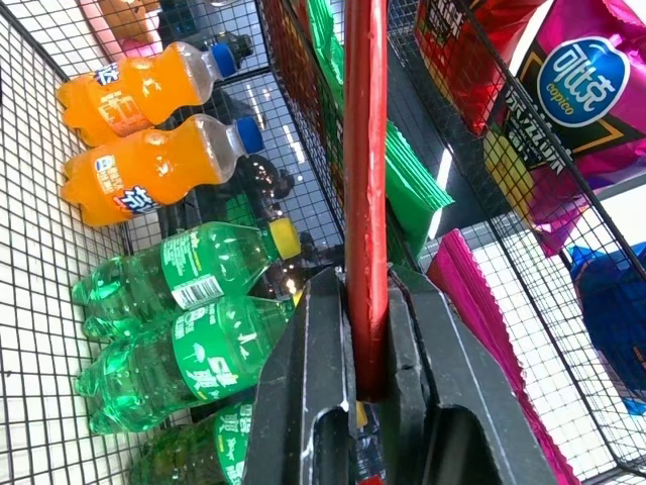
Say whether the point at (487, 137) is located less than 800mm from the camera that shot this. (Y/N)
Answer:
Y
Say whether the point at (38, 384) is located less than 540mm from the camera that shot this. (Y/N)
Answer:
Y
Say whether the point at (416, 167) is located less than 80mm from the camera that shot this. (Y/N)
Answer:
N
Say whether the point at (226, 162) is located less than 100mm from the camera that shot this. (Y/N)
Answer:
N
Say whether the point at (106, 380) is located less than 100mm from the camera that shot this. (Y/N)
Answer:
N
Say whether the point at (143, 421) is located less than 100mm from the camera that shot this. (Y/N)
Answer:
N
